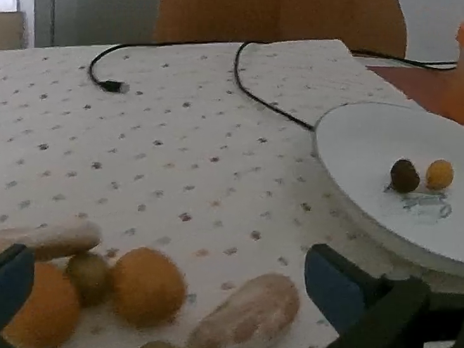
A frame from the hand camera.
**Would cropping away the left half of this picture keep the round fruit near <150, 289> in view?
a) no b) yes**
a) no

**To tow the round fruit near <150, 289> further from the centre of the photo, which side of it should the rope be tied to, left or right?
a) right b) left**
b) left

